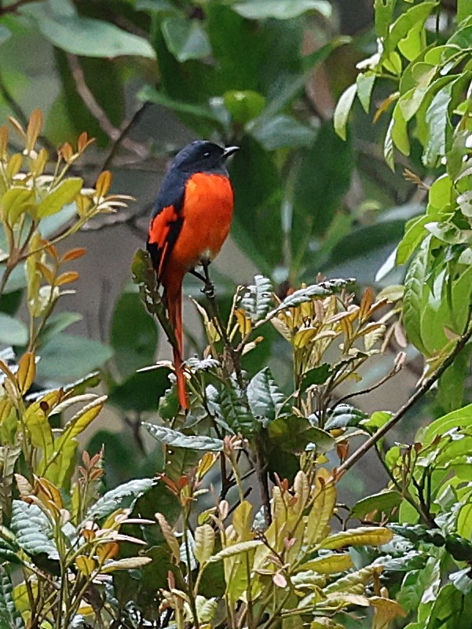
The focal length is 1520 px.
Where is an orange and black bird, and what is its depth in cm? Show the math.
Pixel: (189, 229)
Endpoints: (180, 404), (201, 140)
Apparent size = √((201 - 180)² + (404 - 140)²) = 265 px
Real size ≈ 17.1 cm
Distance = focal length · real size / apparent size = 1520 · 17.1 / 265 = 98.1 cm
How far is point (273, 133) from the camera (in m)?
1.315
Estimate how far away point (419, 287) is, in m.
0.767
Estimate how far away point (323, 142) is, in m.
1.300
